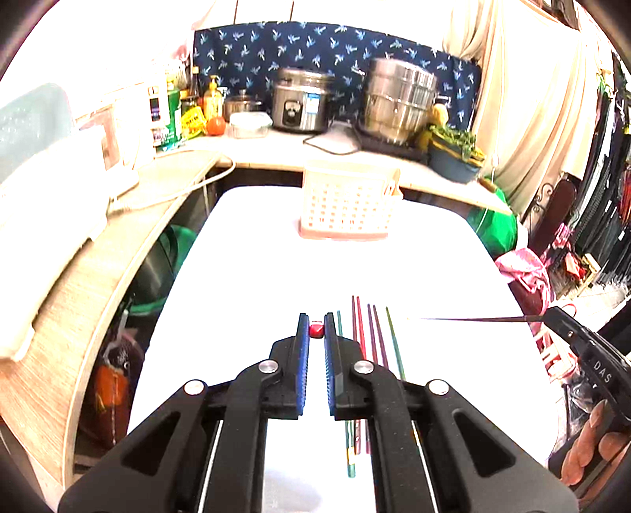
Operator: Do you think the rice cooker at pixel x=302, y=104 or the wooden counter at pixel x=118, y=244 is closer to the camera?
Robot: The wooden counter
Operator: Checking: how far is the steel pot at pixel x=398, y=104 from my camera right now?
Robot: Approximately 68.4 cm
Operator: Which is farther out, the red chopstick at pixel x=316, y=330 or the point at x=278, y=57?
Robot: The point at x=278, y=57
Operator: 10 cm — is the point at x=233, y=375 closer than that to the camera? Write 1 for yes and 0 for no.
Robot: 0
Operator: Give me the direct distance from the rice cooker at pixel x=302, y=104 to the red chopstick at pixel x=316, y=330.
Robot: Approximately 88.2 cm
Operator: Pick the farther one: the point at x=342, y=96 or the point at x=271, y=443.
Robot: The point at x=342, y=96
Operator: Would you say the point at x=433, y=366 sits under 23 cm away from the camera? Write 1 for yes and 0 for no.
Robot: 0
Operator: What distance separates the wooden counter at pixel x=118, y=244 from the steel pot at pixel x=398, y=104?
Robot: Approximately 87.7 cm
